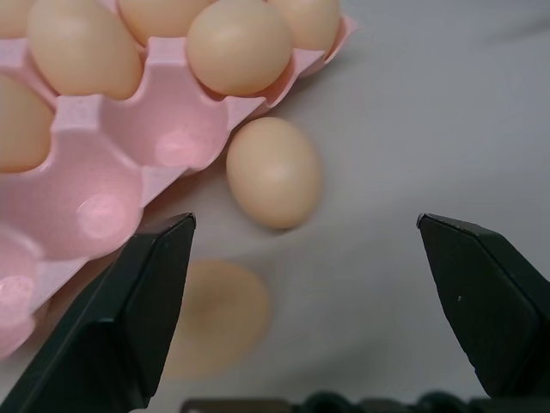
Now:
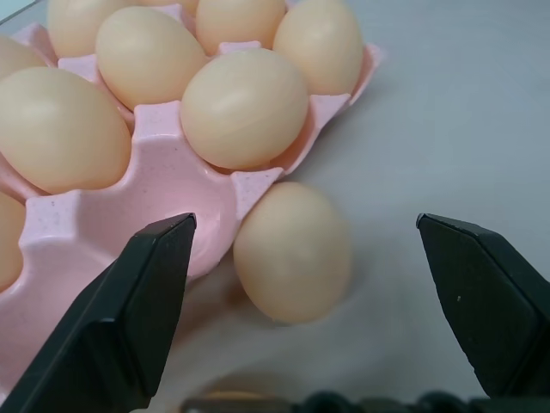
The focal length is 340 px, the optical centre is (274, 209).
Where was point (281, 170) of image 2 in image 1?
[264, 100]
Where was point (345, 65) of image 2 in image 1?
[323, 27]
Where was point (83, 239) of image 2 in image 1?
[104, 132]
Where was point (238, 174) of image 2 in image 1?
[230, 98]
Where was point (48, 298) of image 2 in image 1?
[68, 181]
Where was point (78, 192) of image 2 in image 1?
[101, 95]
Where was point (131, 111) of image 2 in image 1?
[143, 44]
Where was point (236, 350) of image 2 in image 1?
[218, 243]
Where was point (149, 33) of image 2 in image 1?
out of view
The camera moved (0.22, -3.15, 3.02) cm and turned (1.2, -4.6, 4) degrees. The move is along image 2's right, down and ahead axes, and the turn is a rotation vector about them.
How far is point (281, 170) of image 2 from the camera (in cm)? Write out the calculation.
Match in image 1: (264, 100)
Lens distortion: small
With the camera's turn undone = (264, 100) rotated by (-1.2, 4.6, -4) degrees = (284, 108)
Disparity in y = 108 − 170 = -62 px
Pixels from centre = 108 − 209 = -101 px
Depth = (focal length × move down − pixels from centre × move ahead) / disparity = (340 × (-3.15) − (-101) × 3.02) / (-62) = (-1071 − (-305.02)) / (-62) = -765.98 / (-62) = 12.4 cm
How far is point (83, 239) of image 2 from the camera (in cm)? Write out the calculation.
Match in image 1: (104, 132)
Lens distortion: small
With the camera's turn undone = (104, 132) rotated by (-1.2, 4.6, -4) degrees = (133, 153)
Disparity in y = 153 − 239 = -86 px
Pixels from centre = 153 − 209 = -56 px
Depth = (focal length × move down − pixels from centre × move ahead) / disparity = (340 × (-3.15) − (-56) × 3.02) / (-86) = (-1071 − (-169.12)) / (-86) = -901.88 / (-86) = 10.5 cm
